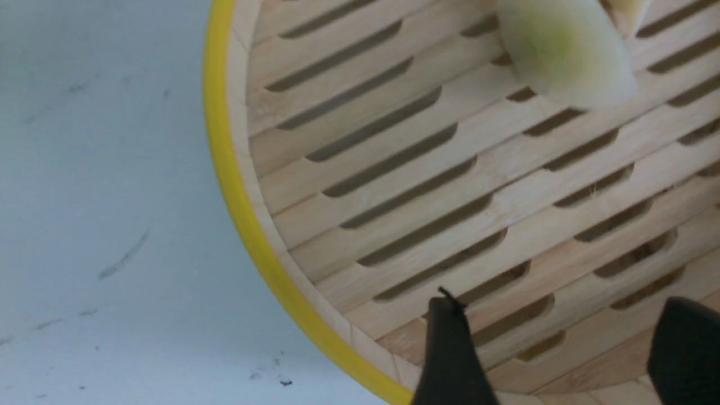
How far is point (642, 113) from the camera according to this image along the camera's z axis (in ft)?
0.558

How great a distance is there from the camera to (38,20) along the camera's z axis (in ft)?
0.635

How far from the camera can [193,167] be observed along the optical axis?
19.7 centimetres

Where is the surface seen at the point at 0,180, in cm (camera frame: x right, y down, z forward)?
(-13.8, -1.1, 19.4)

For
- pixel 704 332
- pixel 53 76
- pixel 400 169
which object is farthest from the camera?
pixel 53 76

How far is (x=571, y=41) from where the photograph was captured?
162 millimetres

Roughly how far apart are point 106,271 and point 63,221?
2.5 centimetres

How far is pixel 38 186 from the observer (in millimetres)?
195

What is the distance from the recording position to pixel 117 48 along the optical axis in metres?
0.195

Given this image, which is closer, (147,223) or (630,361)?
(630,361)

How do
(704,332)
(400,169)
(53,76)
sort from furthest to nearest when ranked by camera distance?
(53,76) > (400,169) > (704,332)

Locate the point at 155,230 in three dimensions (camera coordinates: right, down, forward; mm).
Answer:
(-80, 8, 197)

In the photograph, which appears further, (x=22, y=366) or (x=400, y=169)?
(x=22, y=366)

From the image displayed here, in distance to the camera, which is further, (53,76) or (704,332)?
(53,76)

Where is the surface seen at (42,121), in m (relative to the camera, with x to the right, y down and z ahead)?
(-0.122, -0.033, 0.194)

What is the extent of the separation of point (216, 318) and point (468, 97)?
0.412ft

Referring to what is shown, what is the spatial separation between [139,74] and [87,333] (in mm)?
102

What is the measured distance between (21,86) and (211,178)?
0.079 m

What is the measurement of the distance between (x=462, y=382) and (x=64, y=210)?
17.3cm

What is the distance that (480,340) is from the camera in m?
0.167

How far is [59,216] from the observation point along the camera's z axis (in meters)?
0.195

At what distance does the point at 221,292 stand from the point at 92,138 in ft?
0.252

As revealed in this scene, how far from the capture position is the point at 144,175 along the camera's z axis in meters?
0.196
